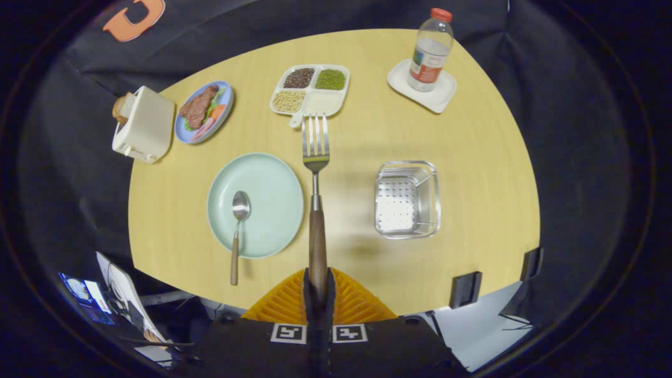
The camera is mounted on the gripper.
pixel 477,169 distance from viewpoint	31.0 cm
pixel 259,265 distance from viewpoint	33.7 cm
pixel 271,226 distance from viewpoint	34.4 cm
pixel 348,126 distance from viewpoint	36.7 cm
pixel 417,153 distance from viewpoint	33.5 cm
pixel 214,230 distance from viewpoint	33.3 cm
